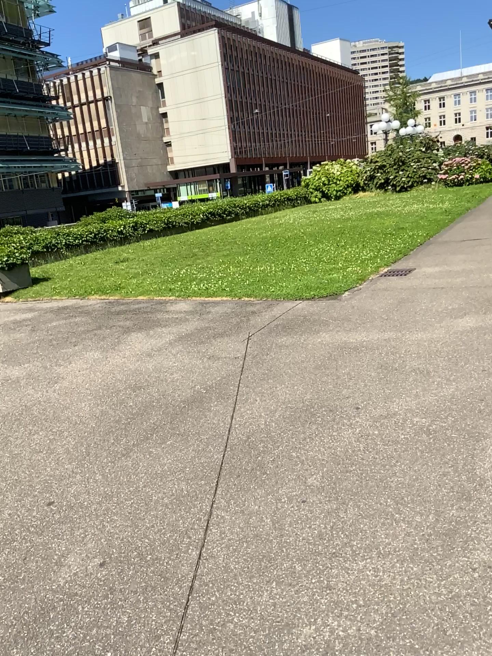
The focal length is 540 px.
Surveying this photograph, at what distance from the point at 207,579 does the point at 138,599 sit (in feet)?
0.86

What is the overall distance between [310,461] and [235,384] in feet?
4.18

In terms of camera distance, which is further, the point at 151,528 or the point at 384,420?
the point at 384,420

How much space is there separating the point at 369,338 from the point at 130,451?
238 cm

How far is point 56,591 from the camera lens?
211cm

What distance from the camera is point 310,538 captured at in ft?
7.21

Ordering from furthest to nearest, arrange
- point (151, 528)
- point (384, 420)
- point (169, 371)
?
point (169, 371), point (384, 420), point (151, 528)

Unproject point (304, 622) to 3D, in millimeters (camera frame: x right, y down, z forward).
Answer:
(197, 992, 1787)

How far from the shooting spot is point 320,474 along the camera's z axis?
2650 mm

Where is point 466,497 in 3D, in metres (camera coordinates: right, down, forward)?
(0.94, 0.75, 2.31)

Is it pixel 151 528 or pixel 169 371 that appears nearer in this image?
pixel 151 528

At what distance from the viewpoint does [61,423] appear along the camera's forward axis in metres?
3.66

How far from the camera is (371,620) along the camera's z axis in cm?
176

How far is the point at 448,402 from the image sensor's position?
10.5ft

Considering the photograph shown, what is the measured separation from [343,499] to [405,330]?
2622mm

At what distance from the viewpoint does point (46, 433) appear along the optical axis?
139 inches

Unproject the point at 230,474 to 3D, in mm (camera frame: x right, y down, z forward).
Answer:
(-72, 775, 2752)

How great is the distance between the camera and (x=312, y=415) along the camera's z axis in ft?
10.8

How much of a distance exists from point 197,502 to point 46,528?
708 mm

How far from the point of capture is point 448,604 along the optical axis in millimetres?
1788

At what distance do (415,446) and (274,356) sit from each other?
6.13 ft

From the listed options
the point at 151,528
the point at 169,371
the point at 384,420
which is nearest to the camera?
the point at 151,528

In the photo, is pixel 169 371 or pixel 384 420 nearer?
pixel 384 420
